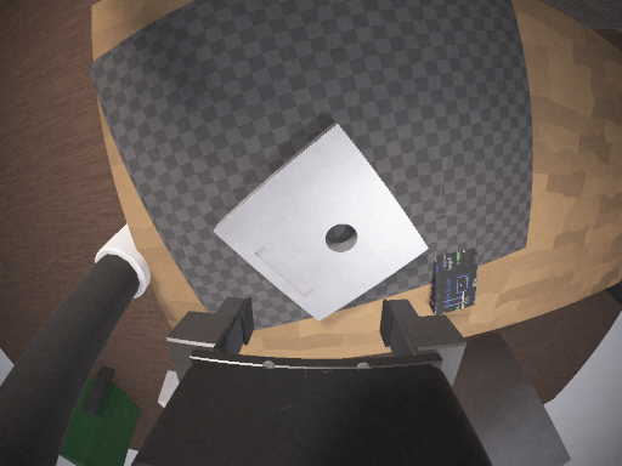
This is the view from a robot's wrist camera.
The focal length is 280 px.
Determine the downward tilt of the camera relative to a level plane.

62°

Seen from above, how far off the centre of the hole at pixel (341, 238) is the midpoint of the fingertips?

6 centimeters

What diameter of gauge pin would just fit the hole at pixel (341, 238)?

4 centimeters

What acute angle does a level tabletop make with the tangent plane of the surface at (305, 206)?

0°

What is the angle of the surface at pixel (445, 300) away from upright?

75°

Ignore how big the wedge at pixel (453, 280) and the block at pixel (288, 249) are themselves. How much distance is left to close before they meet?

4 centimeters

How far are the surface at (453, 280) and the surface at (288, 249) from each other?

25 centimeters

